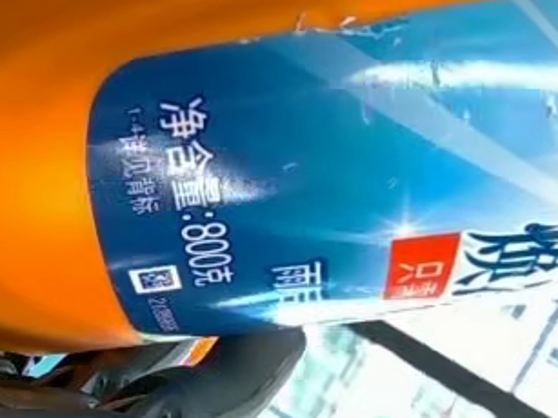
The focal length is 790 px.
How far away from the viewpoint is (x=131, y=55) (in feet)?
0.31

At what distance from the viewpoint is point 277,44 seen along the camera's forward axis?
0.10 metres

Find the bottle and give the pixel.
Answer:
(408, 20)

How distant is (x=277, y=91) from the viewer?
0.323 feet

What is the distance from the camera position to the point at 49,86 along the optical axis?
0.09 m

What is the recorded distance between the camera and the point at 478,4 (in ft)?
0.33
